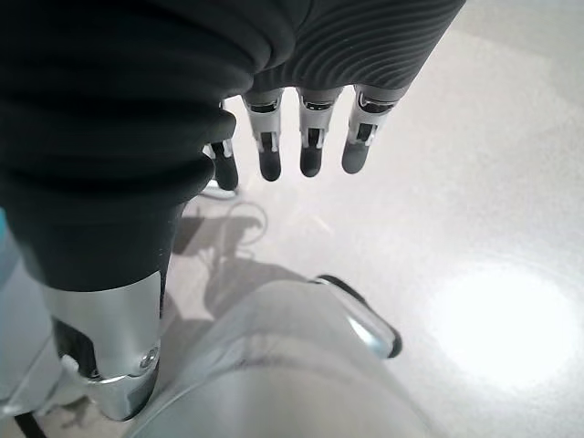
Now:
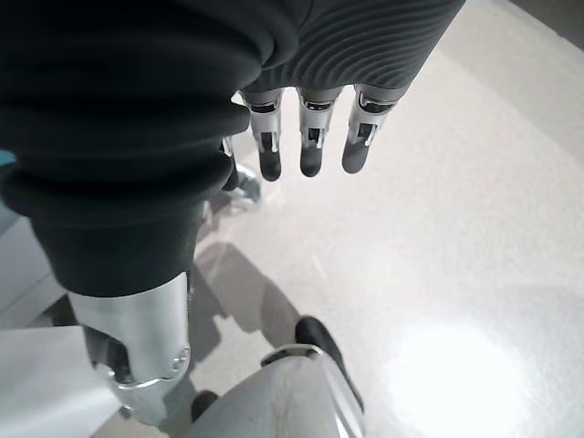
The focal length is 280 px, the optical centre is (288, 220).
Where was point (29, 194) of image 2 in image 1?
on the gripper
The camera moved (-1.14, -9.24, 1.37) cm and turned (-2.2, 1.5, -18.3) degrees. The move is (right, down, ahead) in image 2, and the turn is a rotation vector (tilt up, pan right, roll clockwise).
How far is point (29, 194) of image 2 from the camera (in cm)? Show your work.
Match in image 1: it moves with the camera, so can't triangulate
Depth by eye ≈ 6.0 cm
